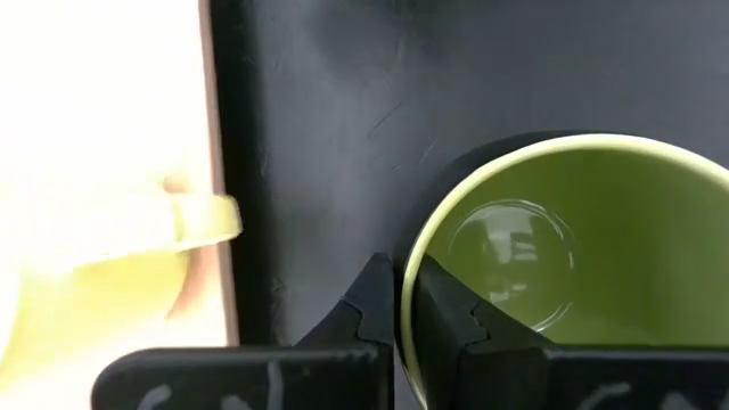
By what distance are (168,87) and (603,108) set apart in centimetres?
23.3

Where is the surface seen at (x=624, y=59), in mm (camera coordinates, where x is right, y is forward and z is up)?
(145, 205, 84)

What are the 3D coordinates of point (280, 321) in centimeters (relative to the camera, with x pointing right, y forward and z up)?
(-5.1, 21.7, -6.6)

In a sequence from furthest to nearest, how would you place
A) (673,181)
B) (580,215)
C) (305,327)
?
(305,327) → (580,215) → (673,181)

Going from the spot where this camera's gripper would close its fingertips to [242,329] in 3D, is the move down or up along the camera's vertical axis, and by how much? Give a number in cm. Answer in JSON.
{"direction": "down", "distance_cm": 5.3}

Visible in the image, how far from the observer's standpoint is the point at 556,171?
0.385ft

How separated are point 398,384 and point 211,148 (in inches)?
6.38

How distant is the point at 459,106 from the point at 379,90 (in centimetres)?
4.7

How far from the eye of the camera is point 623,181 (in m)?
0.105

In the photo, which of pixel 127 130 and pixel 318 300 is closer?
pixel 127 130

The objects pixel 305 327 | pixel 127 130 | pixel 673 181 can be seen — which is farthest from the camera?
pixel 305 327

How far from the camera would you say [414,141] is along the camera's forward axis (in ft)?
0.705

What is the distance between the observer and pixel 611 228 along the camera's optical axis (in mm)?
126

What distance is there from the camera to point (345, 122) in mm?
219

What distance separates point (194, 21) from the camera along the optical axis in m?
0.186

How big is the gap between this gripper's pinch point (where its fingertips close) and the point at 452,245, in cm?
5.0

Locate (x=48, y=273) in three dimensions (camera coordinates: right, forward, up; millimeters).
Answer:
(-85, 98, -17)

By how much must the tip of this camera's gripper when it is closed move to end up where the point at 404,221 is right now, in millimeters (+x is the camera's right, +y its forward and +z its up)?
(11, 96, 12)

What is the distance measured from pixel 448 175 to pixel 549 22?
10.6 centimetres

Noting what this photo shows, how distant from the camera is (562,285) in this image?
0.148 m

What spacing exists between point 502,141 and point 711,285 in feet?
0.404

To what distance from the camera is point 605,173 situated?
10.6 cm

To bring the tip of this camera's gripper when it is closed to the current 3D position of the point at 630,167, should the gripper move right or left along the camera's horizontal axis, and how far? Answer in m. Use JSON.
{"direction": "right", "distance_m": 0.059}

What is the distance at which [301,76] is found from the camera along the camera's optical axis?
0.730 ft

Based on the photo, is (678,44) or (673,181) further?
(678,44)

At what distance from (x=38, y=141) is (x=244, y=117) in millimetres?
103

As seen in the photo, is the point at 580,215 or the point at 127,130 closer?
the point at 580,215
